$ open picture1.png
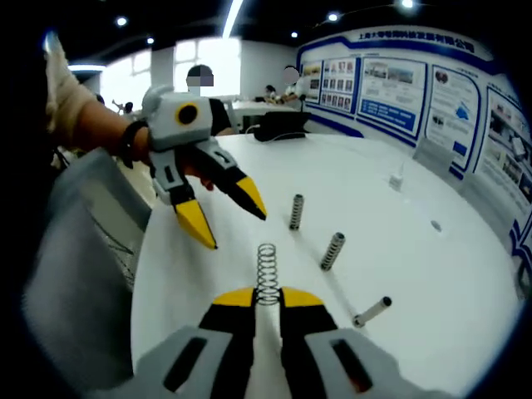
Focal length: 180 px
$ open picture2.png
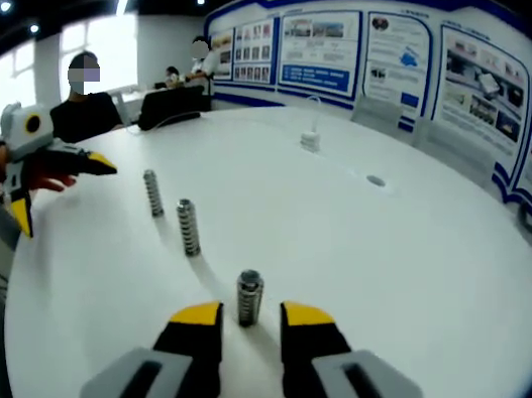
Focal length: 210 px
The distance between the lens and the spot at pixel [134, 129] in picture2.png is twenty-two inches.
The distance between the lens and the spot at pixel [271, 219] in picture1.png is eleven inches.
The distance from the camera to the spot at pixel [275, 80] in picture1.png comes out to one hundred forty-seven inches.
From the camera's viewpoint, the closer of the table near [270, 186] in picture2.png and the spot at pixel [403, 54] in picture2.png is the table near [270, 186] in picture2.png.
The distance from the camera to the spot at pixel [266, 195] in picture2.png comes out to eleven inches.
